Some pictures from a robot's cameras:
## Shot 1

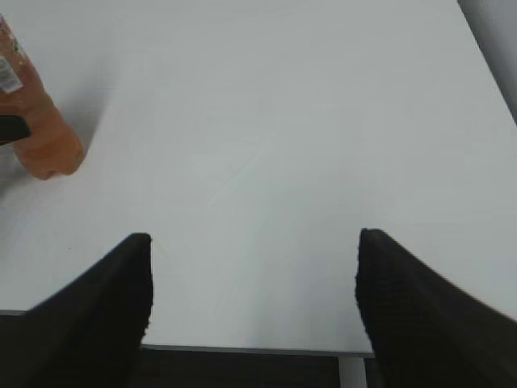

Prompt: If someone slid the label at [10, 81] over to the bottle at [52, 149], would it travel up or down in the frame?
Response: down

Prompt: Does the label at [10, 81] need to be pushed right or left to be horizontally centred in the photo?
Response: right

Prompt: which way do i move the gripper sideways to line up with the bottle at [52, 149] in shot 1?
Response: left

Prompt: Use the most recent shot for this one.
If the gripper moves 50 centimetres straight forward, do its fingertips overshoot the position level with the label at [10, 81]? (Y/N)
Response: Y.

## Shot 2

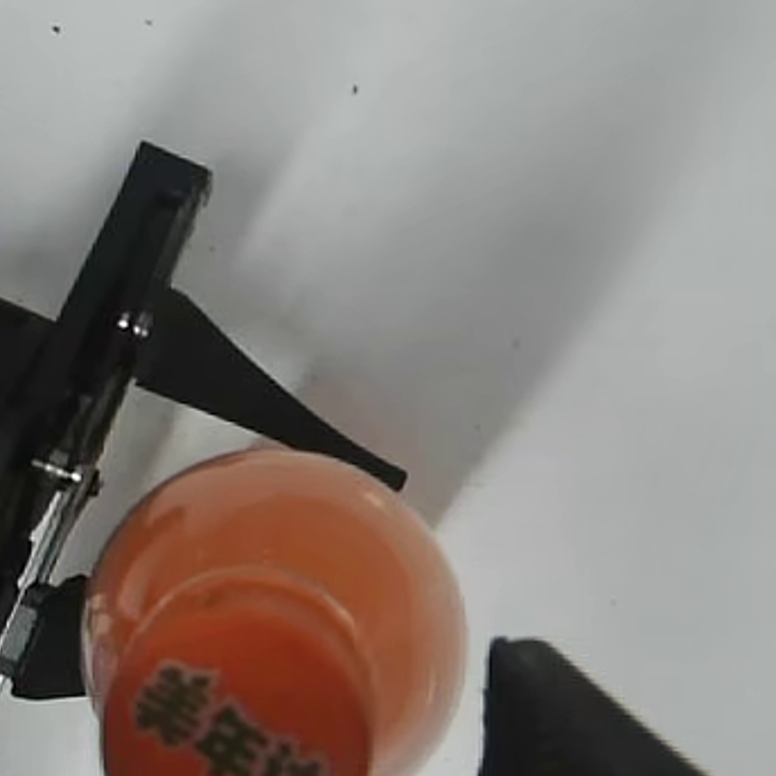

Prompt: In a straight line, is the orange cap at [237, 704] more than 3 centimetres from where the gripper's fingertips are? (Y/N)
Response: N.

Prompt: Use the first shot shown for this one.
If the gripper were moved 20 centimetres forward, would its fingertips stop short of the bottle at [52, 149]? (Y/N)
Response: Y.

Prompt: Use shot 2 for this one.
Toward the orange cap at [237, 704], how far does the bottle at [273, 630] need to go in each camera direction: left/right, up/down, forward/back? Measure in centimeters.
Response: left by 0.4, down by 0.7 and back by 0.1

